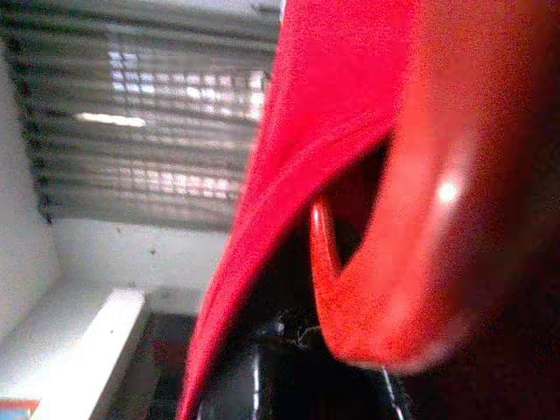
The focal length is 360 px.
How far apart are the point at (262, 316) and the point at (478, 166) in real space, point to point? Report lengths in inches. Return JSON. -> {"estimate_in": 3.0}
How far apart are the point at (485, 166) and the point at (530, 173) in real space, point to point? Report lengths in inches. Return JSON. -> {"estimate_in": 0.5}
How far apart are the point at (439, 99) and the point at (409, 225) in real space, point to point? Report lengths in inches. Return JSON. -> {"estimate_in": 2.7}
Depth reading at the point at (478, 166)? Report lengths in inches. Return JSON. -> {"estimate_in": 3.9}
Give the depth of the point at (439, 99) relative to the camera. Report lengths in inches. Return JSON. -> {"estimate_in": 4.4}
which is deeper the point at (409, 225) or the point at (485, 166)
Return JSON. -> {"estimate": "point at (485, 166)"}
